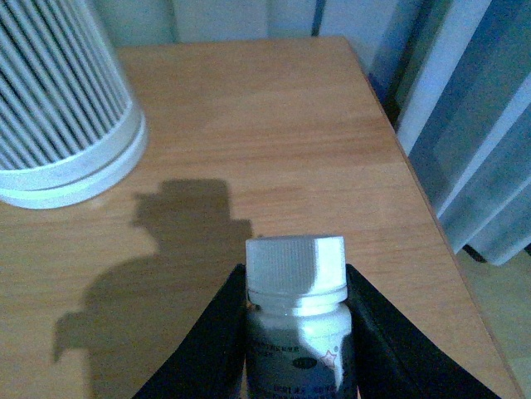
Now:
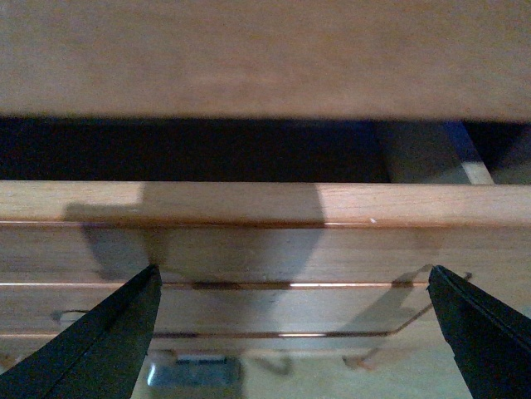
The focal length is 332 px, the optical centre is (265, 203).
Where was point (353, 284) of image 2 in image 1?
out of view
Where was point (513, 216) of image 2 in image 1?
out of view
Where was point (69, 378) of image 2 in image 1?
on the gripper
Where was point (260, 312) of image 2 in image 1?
out of view
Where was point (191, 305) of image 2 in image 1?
out of view
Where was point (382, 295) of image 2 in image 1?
out of view
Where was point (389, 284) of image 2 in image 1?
out of view
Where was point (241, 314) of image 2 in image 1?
out of view
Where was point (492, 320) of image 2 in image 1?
on the gripper
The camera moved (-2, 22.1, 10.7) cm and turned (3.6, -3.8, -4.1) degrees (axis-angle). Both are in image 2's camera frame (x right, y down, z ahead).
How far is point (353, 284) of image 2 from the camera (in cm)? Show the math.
Match in image 1: out of view, so can't triangulate
Depth ≈ 11.4 cm
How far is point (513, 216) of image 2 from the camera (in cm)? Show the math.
Match in image 1: out of view, so can't triangulate
Depth ≈ 8.7 cm
